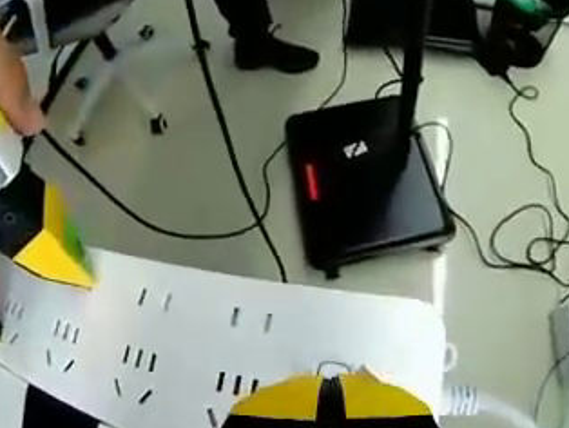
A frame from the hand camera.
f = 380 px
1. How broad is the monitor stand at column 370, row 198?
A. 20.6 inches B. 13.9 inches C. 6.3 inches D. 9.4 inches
B.
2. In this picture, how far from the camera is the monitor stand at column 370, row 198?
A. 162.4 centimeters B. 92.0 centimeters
B.
